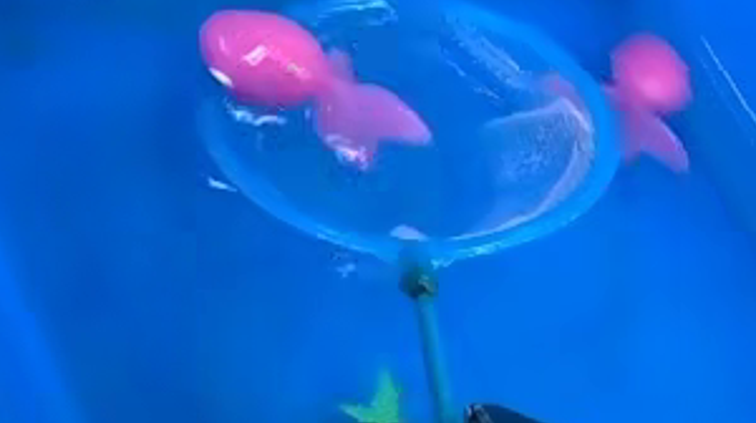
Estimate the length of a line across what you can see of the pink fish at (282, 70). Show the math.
True span ≈ 4.2 cm
Edges: (205, 20), (394, 142)
Span in the image = √((394 − 205)² + (142 − 20)²) = 225 px
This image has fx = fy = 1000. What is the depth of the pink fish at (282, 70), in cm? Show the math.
Depth = focal length × true span ÷ span in the image = 1000 × 4.2 ÷ 225 = 18.7 cm
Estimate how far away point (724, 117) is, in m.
0.233
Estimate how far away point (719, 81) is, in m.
0.233
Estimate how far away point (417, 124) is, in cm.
17.5
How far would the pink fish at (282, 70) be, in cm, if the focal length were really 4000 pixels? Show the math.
Depth = focal length × true span ÷ span in the image = 4000 × 4.2 ÷ 225 = 74.7 cm
